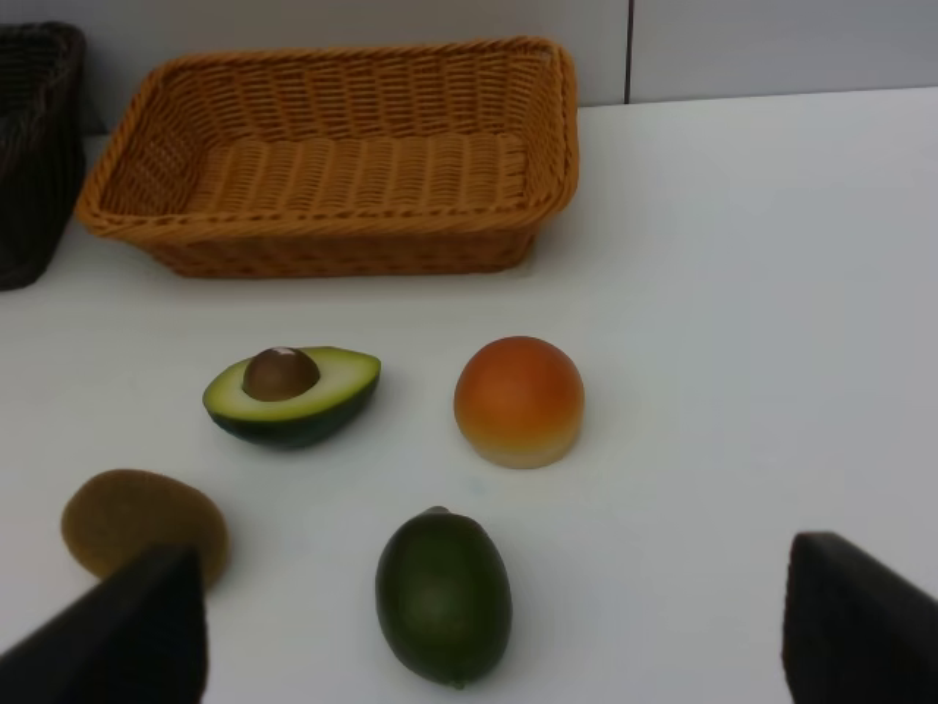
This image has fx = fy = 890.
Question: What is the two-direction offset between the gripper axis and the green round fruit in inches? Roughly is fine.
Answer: 0 in to the left, 6 in down.

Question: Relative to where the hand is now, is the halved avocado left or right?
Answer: Left.

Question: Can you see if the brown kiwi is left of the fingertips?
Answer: Yes.

